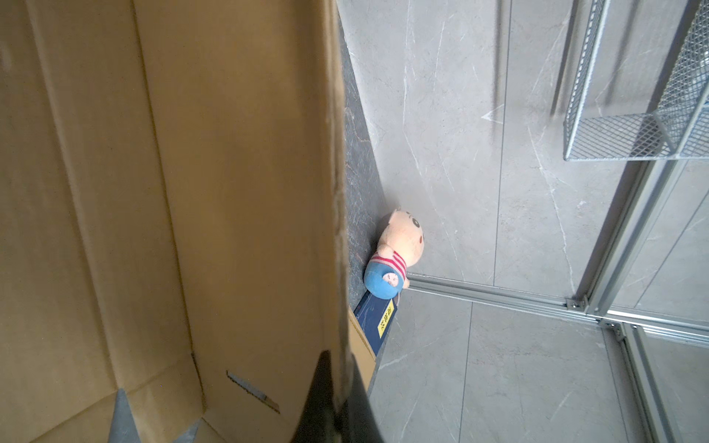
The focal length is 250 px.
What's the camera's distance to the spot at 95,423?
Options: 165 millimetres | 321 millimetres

165 millimetres

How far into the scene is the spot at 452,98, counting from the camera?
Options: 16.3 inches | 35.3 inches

16.3 inches

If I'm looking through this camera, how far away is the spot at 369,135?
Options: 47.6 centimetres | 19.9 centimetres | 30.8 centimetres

47.6 centimetres

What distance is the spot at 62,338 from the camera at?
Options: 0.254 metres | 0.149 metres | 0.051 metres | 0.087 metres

0.149 metres

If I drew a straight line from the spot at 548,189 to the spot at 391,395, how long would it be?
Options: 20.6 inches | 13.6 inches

20.6 inches

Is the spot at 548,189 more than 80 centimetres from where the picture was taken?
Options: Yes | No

No

